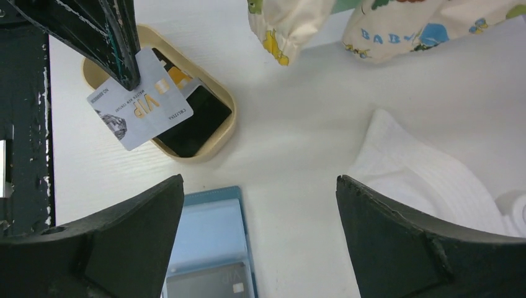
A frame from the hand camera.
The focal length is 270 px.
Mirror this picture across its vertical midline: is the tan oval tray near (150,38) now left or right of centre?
Right.

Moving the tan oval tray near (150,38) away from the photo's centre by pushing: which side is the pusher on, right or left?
Right.

